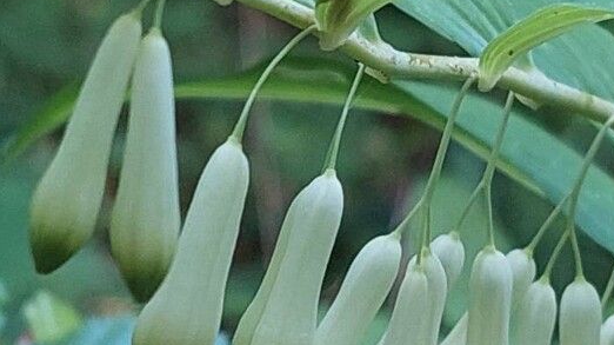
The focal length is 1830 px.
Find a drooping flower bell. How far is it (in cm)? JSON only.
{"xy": [148, 174], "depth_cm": 12.1}
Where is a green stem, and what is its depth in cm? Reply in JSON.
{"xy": [262, 80], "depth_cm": 12.8}
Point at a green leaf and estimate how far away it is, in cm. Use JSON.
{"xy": [472, 135], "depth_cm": 16.6}
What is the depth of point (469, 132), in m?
0.17
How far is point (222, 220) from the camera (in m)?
0.13
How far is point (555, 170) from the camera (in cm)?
17.1
